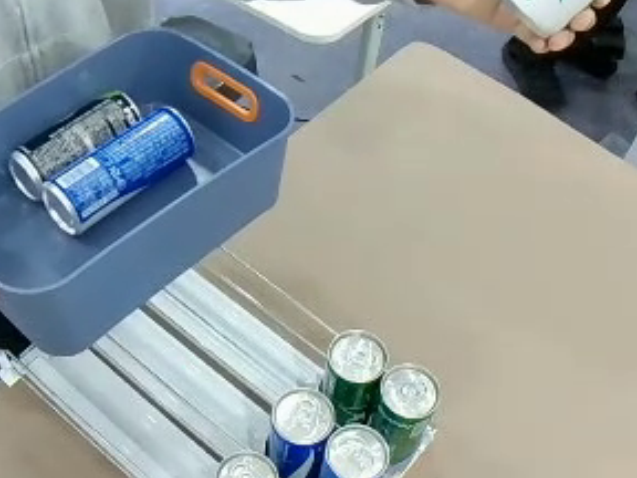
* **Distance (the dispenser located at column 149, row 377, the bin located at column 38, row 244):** 209 millimetres
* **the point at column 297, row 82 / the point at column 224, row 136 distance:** 1766 millimetres
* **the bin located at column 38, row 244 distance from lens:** 642 millimetres
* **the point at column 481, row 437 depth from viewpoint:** 791 millimetres
